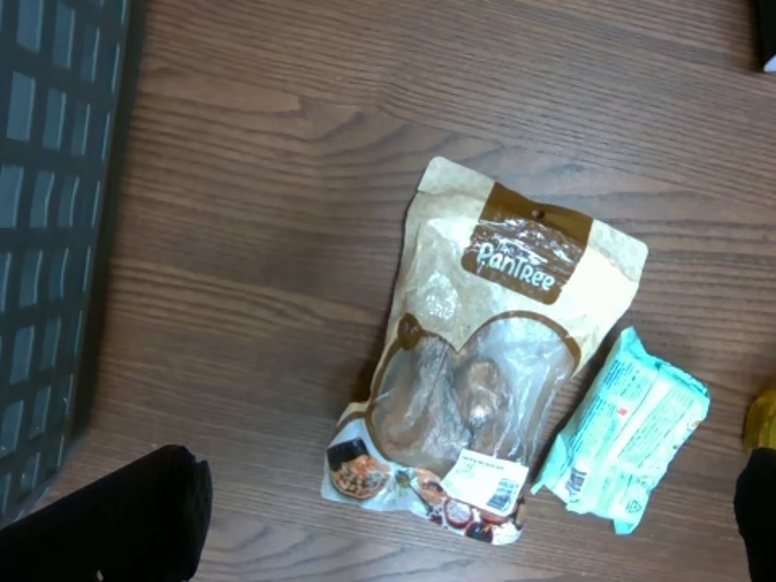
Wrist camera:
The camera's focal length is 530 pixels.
1. If the photo is rotated 90 degrees clockwise, which ends up farther right: the brown snack pouch or the teal packet at 637,417?
Options: the teal packet | the brown snack pouch
the brown snack pouch
2. Looking from the camera, on which side of the brown snack pouch would you fail to find the teal packet at 637,417, left or right?
Options: left | right
left
3. If this photo were rotated a quarter turn clockwise, would the brown snack pouch end up above or below the teal packet at 637,417?
Options: below | above
above
4. Suppose you tipped the photo onto its side so its top edge faced right. Which of the teal packet at 637,417 or the brown snack pouch would sit nearer the left edge?
Options: the teal packet | the brown snack pouch
the teal packet
